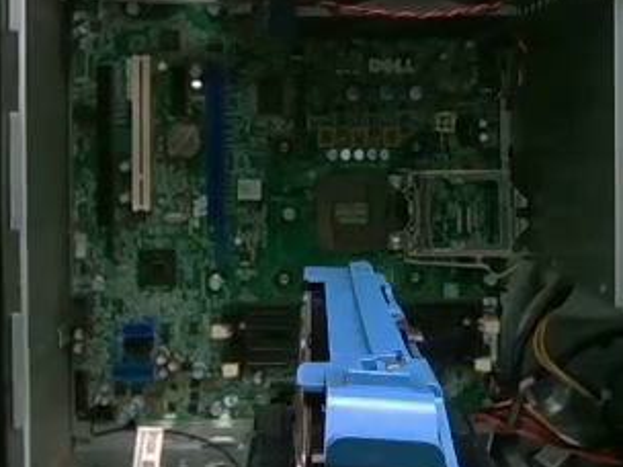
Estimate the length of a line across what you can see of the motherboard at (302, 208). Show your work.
Actual size ≈ 24.7 cm
Endpoints: (74, 208), (521, 208)
Size in the image = 521 - 74 = 447 px
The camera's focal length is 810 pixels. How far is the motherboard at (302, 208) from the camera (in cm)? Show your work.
Depth = focal length * actual size / size in the image = 810 * 24.7 / 447 = 44.8 cm
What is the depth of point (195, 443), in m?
0.461
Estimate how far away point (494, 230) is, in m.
0.460
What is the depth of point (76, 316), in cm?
44.9
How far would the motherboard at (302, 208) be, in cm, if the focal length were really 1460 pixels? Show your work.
Depth = focal length * actual size / size in the image = 1460 * 24.7 / 447 = 80.7 cm
